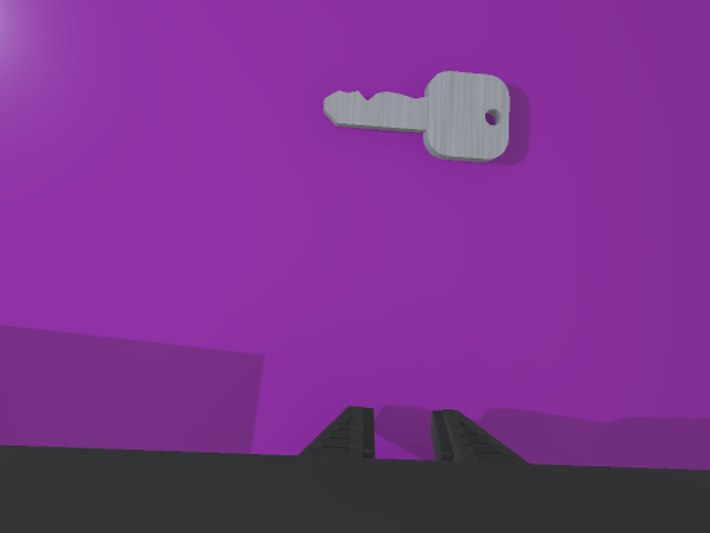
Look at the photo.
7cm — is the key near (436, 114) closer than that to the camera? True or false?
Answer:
false
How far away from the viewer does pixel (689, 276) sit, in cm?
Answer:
I'd say 14.1cm.
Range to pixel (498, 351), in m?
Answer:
Its depth is about 0.132m.
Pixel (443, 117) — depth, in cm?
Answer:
Approximately 12.7cm.
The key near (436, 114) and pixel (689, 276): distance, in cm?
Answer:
roughly 7.8cm
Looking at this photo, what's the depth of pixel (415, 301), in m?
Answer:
Somewhere near 0.129m.
